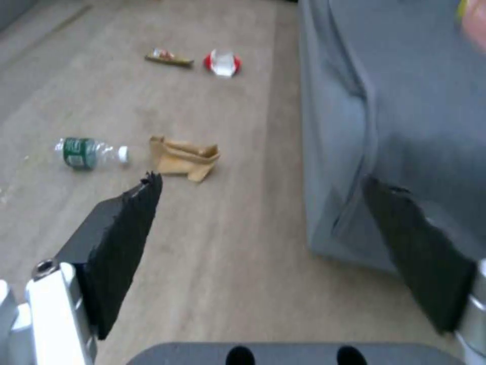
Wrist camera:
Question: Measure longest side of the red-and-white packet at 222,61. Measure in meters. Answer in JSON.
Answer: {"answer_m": 0.15}

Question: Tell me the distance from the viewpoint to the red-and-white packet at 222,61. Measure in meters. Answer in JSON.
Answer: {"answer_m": 1.00}

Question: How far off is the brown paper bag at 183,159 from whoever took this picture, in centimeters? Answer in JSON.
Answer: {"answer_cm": 67}

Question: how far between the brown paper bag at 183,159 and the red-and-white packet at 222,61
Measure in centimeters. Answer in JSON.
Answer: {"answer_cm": 47}

